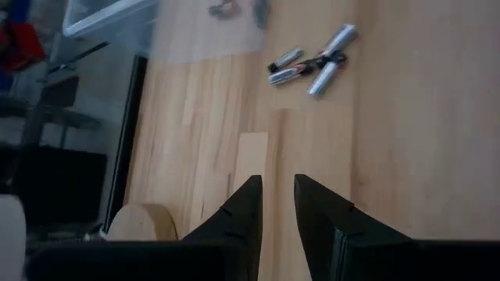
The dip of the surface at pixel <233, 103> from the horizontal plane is 0 deg.
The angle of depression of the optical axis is 52 deg.
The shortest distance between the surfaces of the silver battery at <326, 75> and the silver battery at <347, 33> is 9 mm.
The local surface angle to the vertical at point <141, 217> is 85 deg.
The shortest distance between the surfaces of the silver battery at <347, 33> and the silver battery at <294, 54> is 29 mm.
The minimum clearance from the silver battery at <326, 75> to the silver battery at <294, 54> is 41 mm.
